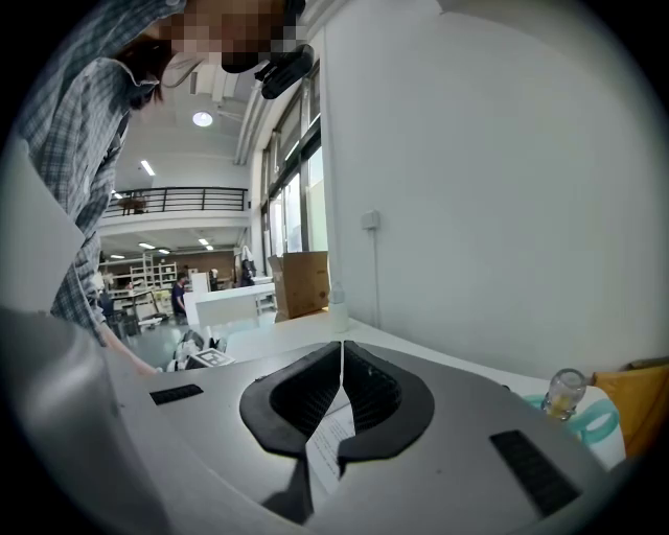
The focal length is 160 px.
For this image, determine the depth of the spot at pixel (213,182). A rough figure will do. 3.9 m.
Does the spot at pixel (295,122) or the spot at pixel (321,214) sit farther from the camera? The spot at pixel (295,122).
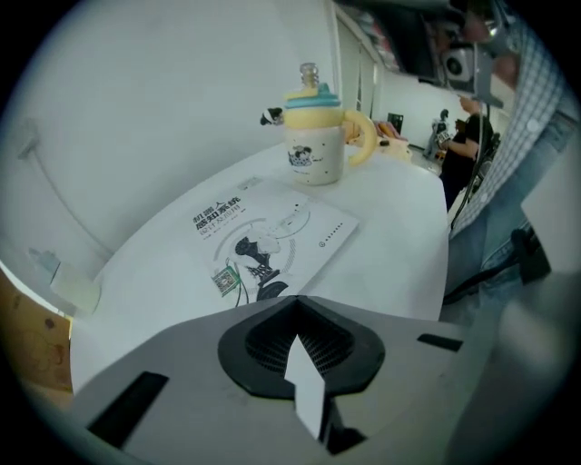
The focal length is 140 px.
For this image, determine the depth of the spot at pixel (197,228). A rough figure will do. 0.2 m.
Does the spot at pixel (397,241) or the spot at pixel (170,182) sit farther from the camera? The spot at pixel (170,182).
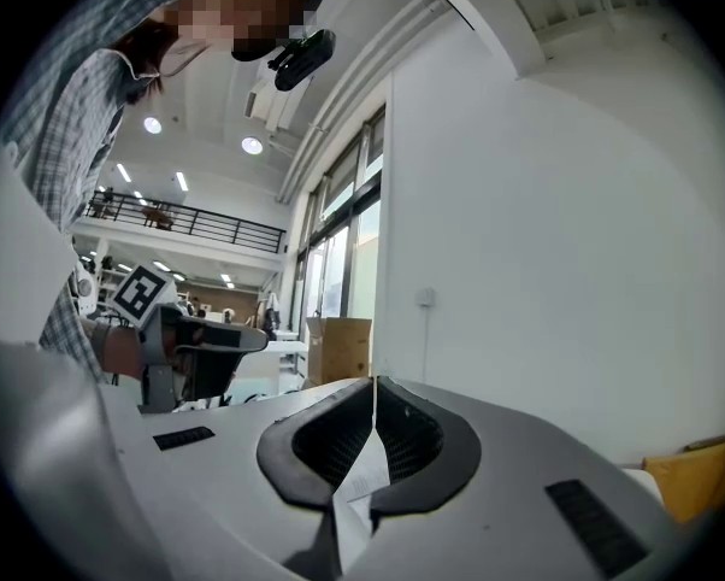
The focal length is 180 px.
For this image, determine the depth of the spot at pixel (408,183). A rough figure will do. 1.1 m.
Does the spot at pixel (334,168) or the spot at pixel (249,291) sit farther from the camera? The spot at pixel (249,291).
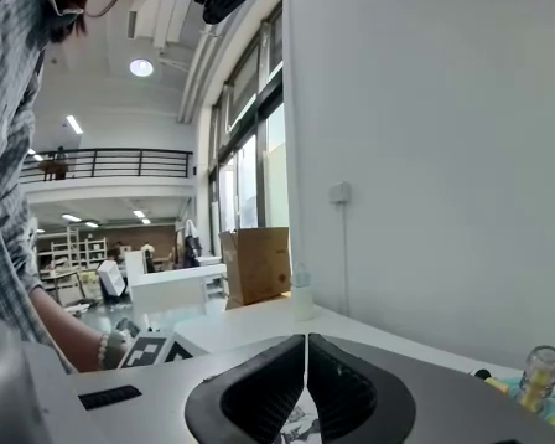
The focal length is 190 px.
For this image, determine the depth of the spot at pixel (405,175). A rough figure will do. 0.5 m.
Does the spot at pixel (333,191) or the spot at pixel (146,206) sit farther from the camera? The spot at pixel (146,206).
